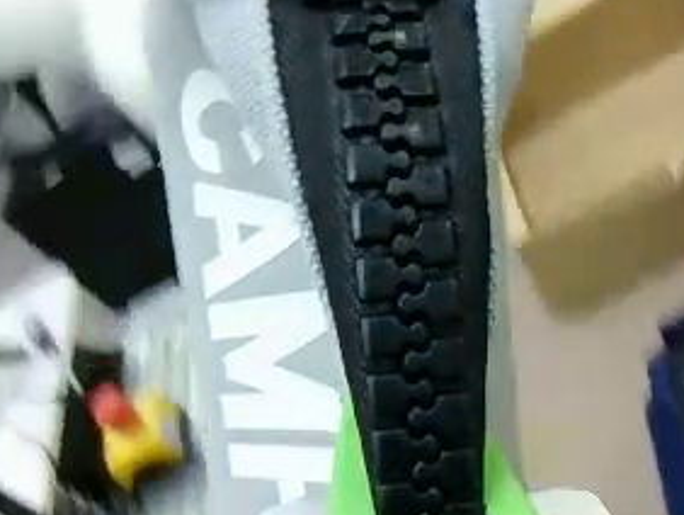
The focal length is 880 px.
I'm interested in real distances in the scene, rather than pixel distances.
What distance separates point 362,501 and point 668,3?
602 mm

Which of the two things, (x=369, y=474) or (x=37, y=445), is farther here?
(x=37, y=445)

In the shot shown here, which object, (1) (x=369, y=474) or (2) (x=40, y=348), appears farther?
(2) (x=40, y=348)

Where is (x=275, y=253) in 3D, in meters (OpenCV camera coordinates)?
(-0.011, -0.001, 0.150)

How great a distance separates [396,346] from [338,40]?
40 mm

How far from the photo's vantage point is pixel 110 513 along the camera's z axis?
0.888 meters

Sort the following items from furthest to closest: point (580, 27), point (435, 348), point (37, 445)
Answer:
point (37, 445) → point (580, 27) → point (435, 348)

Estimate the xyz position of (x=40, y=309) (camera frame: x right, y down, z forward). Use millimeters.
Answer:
(-373, 66, 1053)

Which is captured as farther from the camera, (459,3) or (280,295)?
(280,295)

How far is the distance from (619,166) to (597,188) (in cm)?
2.3

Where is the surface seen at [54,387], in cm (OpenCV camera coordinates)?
(-32.0, 14.6, 94.9)

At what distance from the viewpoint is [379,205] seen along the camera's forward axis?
0.361 ft

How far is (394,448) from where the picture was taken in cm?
11.2

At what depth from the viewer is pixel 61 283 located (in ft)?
3.512

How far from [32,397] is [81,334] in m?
0.098

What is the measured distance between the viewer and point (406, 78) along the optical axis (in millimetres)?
112

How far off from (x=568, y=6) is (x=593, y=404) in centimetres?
29.3

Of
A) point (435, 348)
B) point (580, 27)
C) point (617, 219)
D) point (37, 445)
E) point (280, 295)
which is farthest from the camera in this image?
point (37, 445)

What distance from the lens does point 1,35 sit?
0.657 meters

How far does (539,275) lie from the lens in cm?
54.3

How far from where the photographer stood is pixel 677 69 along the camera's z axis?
63.9cm

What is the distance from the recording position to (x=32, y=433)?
0.917 metres

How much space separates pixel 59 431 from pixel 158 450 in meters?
0.117
